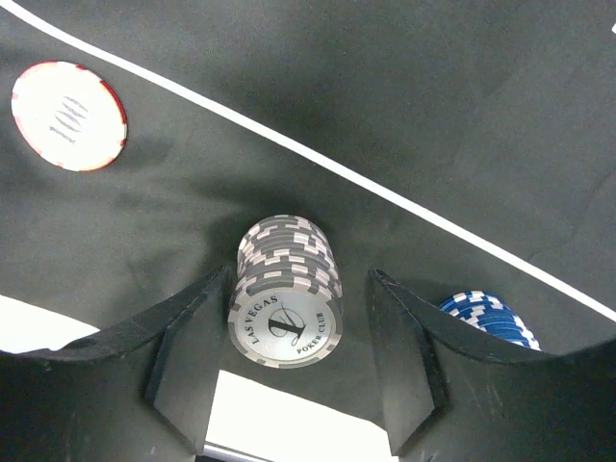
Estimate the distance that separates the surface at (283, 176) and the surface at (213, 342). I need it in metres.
Roughly 0.070 metres in a straight line.
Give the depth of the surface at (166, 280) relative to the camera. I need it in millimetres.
Depth: 177 millimetres.
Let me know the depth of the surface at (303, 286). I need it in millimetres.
Around 122 millimetres.
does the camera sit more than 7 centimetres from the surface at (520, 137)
Yep.
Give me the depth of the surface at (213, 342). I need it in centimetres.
11.9 centimetres from the camera.
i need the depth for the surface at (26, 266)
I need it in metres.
Estimated at 0.172 metres.
